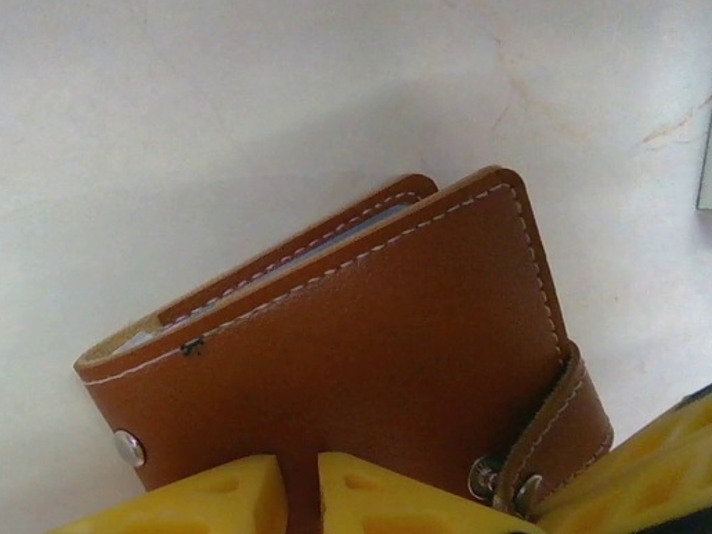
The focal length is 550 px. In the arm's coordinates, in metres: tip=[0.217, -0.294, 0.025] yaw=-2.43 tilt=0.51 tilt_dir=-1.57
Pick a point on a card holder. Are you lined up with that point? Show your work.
Card holder: pixel (376, 349)
Going straight down, the gripper lands at: (289, 481)
Gap right in the image ≈ 0.015 m
Gap up in the image ≈ 0.022 m
Image right, in the arm's axes = (cos(yaw), sin(yaw)) = (cos(-2.43), sin(-2.43)) = (-0.757, -0.653)
Image up, in the arm's axes = (-sin(yaw), cos(yaw)) = (0.653, -0.757)
Move = gap right × image right + gap up × image up = 0.015 × (-0.757, -0.653) + 0.022 × (0.653, -0.757) = (0.003, -0.026) m
Target = tip + move = (0.217, -0.294) + (0.003, -0.026) = (0.220, -0.320) m
Distance to move = √(0.003² + (-0.026)²) = 0.026 m
Lined up (within 0.02 m)? 0.026 ≥ 0.02, so no
